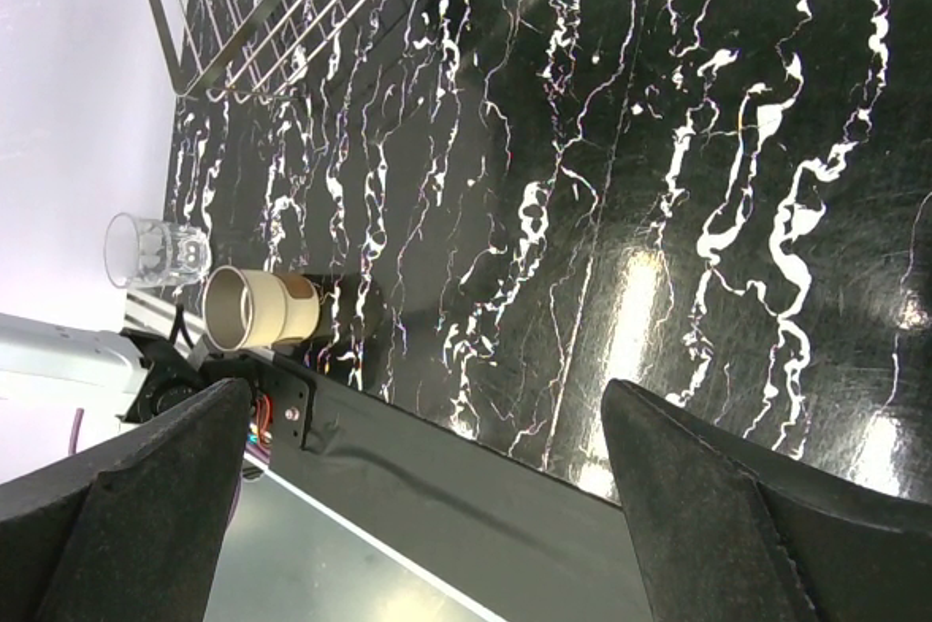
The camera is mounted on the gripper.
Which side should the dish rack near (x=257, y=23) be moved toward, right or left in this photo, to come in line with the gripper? right
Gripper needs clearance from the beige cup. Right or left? right
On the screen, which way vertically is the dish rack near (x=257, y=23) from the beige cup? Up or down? up
